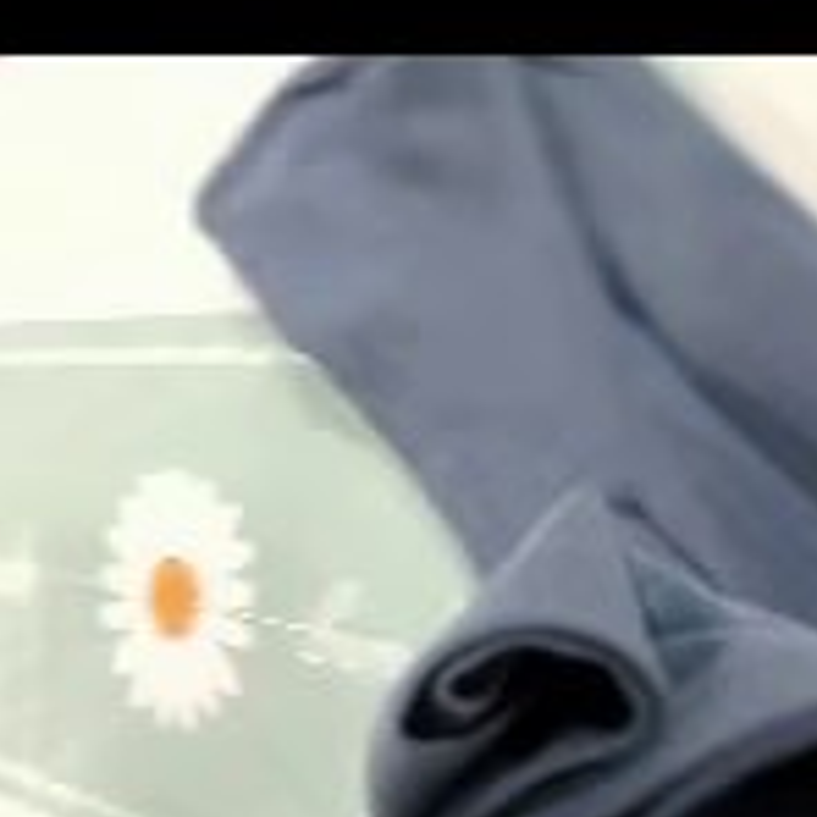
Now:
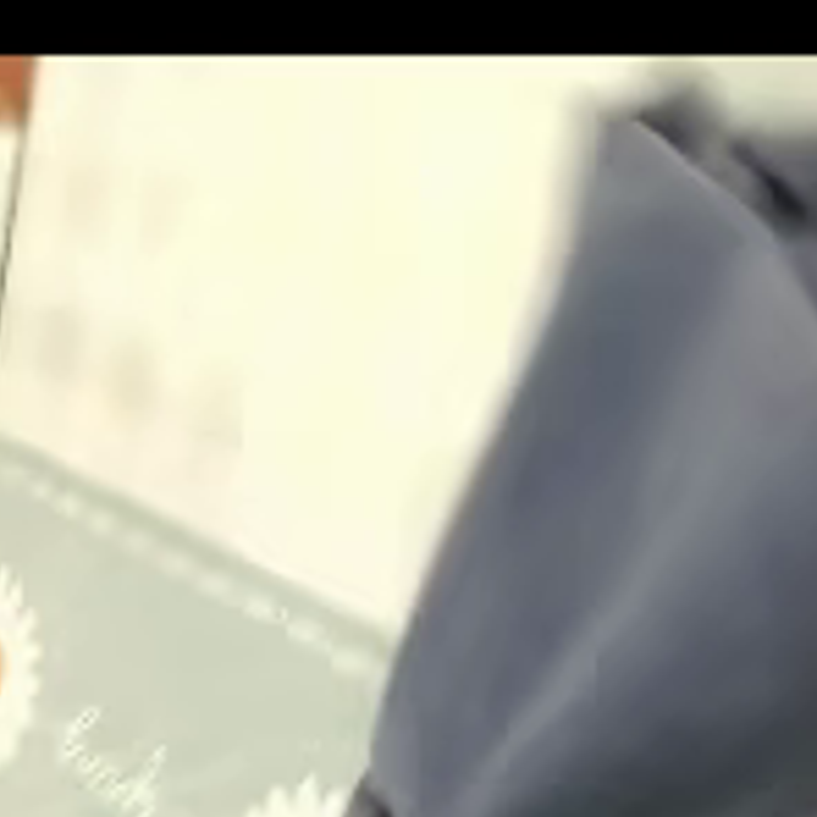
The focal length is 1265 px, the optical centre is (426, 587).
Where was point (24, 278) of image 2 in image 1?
out of view
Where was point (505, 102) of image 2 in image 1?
out of view
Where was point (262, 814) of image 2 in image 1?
[124, 528]
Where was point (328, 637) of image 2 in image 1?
[155, 341]
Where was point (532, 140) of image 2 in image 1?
out of view
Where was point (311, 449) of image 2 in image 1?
[118, 189]
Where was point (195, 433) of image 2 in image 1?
[24, 229]
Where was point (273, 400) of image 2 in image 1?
[82, 164]
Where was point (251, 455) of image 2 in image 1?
[71, 221]
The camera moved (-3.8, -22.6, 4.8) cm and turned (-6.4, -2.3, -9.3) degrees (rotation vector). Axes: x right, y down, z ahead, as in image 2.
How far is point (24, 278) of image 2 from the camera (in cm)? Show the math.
In image 1: out of view, so can't triangulate
Depth ≈ 74.0 cm
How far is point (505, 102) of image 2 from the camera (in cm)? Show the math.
In image 1: out of view, so can't triangulate
Depth ≈ 47.8 cm
